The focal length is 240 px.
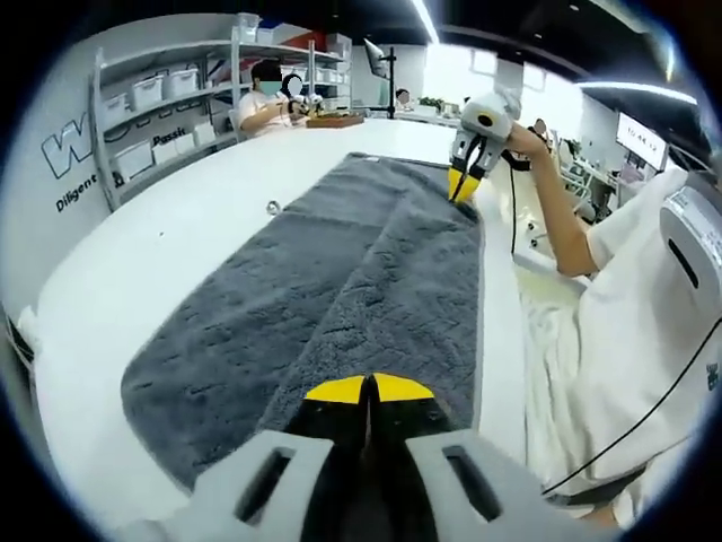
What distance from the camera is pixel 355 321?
0.654ft

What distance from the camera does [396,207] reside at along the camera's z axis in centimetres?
37.7

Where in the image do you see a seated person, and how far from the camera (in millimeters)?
(266, 102), 1244 millimeters

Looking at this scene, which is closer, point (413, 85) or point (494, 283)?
point (494, 283)

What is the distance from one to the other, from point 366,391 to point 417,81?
598.6 cm

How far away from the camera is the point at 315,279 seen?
24.9 centimetres

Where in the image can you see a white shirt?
(644, 316)

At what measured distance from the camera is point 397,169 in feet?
1.715

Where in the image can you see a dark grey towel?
[340,282]

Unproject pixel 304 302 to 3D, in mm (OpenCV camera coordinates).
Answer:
(-60, 30, 224)

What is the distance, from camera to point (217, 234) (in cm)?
32.3

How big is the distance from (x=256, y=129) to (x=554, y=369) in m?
1.770

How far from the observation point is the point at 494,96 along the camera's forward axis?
0.785 feet

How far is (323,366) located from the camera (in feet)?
0.568

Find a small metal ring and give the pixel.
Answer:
(271, 207)

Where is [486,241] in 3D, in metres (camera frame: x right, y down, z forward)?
(0.182, -0.044, 0.323)

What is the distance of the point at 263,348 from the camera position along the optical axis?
0.182 meters

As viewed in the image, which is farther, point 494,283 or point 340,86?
point 340,86

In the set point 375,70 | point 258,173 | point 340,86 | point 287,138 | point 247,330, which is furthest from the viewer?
point 340,86

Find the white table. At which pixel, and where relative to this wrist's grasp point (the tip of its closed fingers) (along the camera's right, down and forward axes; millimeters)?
[169,271], offset (-277, -49, 131)

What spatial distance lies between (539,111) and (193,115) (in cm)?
620.4

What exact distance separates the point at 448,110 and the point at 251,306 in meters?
4.146
